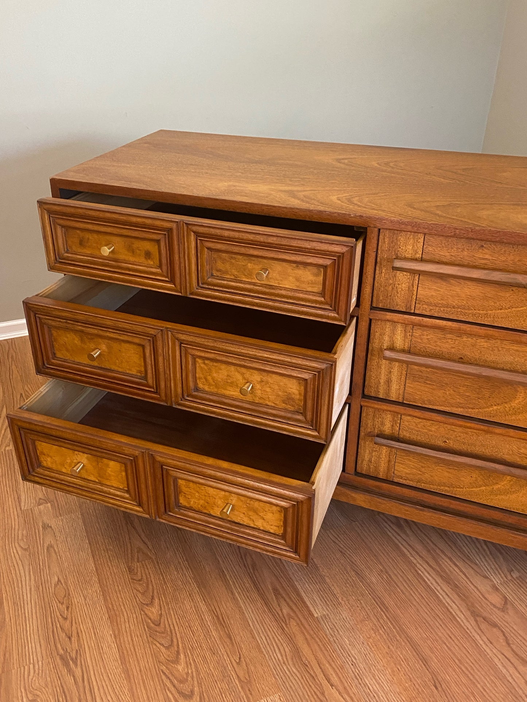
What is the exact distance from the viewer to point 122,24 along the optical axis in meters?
1.50

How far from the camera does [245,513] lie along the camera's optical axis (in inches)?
38.3

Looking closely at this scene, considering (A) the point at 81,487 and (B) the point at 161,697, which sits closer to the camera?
(B) the point at 161,697

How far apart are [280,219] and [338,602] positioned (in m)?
0.66

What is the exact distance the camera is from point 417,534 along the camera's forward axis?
1203 mm

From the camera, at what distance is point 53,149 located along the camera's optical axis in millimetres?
1597

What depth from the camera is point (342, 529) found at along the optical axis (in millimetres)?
1210

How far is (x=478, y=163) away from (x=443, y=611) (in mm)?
785

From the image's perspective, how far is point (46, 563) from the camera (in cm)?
113

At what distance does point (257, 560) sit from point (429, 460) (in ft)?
1.20

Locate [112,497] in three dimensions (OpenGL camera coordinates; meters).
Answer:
(-0.26, -0.25, -1.07)

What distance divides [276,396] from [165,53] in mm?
1033

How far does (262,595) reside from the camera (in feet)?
3.54

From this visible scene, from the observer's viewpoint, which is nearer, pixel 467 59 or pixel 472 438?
pixel 472 438

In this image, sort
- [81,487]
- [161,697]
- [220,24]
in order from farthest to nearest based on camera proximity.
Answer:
[220,24], [81,487], [161,697]

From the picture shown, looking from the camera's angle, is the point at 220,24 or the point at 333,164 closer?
the point at 333,164

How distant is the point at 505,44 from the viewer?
5.50 ft

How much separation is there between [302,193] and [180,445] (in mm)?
491

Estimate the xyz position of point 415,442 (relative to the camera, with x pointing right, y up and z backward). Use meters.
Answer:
(0.25, -0.15, -1.05)

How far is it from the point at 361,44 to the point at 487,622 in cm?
138

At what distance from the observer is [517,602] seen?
42.0 inches

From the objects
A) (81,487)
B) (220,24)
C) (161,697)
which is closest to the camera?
(161,697)

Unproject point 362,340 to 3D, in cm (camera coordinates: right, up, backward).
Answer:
(16, 2, -100)
